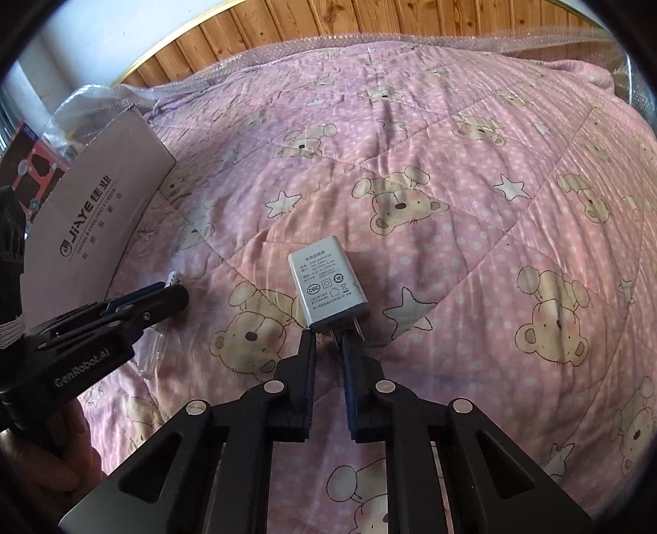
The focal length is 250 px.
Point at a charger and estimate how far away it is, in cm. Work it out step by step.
Location: (326, 289)
Edge pixels: (301, 306), (357, 281)
Span in pixels = sqrt((357 - 301)^2 + (306 - 281)^2) = 61 px
Real span: about 3.0 cm
Distance from the camera = focal length * real span / span in pixels = 250 * 3.0 / 61 = 12.3 cm
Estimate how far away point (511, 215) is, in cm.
13.3
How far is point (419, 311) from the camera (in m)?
0.12
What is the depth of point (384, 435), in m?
0.06
